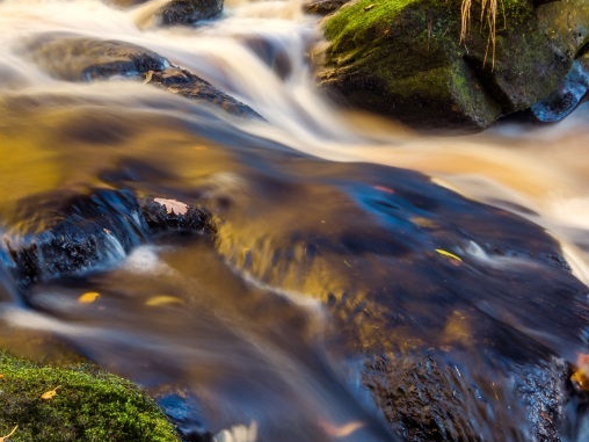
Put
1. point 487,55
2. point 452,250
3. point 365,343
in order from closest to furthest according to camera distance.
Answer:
point 365,343 → point 452,250 → point 487,55

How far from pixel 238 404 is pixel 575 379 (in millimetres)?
1419

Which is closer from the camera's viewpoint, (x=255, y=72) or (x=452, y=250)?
(x=452, y=250)

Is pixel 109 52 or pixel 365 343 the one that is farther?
pixel 109 52

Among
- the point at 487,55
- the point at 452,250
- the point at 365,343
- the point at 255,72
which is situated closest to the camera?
the point at 365,343

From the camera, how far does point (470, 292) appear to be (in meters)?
3.26

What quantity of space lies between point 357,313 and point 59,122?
3005 mm

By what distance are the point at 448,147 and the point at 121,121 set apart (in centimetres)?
308

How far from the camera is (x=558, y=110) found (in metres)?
6.64

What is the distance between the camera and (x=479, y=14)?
18.0 ft

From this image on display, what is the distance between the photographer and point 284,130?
597 centimetres

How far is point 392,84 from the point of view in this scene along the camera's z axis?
6.03 m

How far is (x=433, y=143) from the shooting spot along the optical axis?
19.8 feet

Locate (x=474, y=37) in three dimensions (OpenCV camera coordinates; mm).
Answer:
(1597, -1651, 5596)

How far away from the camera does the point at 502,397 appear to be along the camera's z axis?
2.56 m

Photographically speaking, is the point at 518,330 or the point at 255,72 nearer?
the point at 518,330

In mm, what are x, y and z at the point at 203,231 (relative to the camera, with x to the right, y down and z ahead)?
(-553, 60, 3635)

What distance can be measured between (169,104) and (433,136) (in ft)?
8.41

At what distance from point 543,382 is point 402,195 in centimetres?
191

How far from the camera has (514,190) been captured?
538cm

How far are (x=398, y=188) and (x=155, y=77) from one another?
2665 mm

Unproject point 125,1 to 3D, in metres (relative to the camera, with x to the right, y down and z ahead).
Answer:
(-2.41, -3.13, 8.38)

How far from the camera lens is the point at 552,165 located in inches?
240
